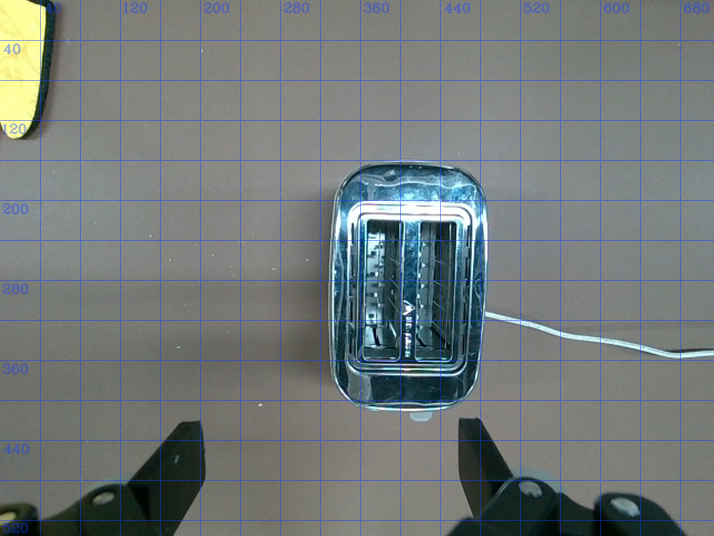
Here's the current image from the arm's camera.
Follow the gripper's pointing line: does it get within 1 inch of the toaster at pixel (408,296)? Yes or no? No.
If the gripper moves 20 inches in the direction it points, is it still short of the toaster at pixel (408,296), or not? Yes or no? No.
